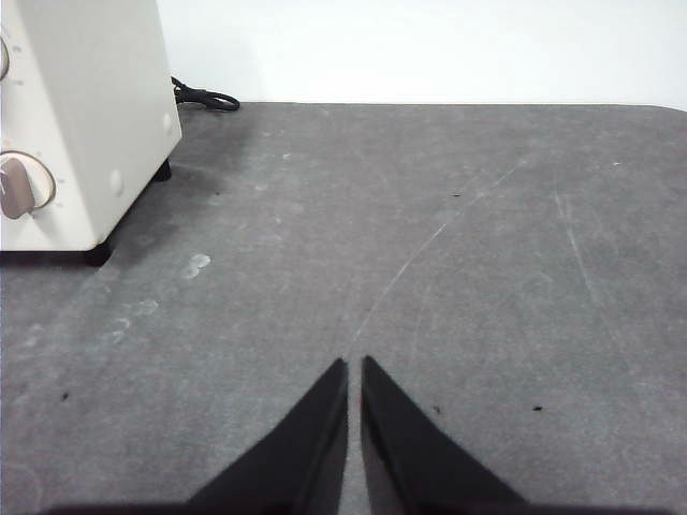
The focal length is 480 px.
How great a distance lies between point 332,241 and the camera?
38.7 centimetres

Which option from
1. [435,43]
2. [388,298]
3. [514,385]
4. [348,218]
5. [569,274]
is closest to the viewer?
[514,385]

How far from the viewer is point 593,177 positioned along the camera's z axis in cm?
49.3

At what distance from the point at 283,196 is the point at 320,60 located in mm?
292

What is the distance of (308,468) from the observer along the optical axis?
0.074 m

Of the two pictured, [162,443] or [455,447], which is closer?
[455,447]

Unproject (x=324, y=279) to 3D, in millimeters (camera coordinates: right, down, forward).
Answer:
(-20, 17, 346)

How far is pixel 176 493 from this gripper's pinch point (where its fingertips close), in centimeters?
14.3

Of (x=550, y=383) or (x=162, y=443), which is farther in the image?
(x=550, y=383)

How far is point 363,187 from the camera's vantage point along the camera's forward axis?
1.542 feet

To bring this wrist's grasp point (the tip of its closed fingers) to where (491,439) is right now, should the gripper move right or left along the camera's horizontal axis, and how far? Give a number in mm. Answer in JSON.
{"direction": "right", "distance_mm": 68}

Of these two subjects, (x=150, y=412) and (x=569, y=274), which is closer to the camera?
(x=150, y=412)

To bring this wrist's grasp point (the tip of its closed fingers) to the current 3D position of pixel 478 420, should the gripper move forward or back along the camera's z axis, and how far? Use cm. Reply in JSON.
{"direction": "forward", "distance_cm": 12.6}

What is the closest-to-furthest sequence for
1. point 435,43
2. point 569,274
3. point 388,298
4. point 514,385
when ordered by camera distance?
point 514,385, point 388,298, point 569,274, point 435,43

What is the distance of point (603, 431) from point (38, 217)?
348mm

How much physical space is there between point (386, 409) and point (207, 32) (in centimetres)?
65.8

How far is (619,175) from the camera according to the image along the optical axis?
1.636 feet

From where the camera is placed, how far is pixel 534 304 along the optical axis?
326 millimetres

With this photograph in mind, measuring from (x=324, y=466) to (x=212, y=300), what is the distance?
0.842ft

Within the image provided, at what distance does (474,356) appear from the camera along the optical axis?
0.938 ft

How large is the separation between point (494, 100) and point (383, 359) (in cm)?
52.0

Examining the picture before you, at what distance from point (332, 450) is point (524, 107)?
69.4 cm

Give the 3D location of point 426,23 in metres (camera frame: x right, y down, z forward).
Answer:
(0.096, -0.301, 0.626)

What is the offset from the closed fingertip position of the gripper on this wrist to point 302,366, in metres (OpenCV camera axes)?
(-0.030, 0.034, 0.154)

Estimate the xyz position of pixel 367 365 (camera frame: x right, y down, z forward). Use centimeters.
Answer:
(0.4, 2.6, 11.4)

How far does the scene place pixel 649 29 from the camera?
24.67 inches

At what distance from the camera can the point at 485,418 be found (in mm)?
250
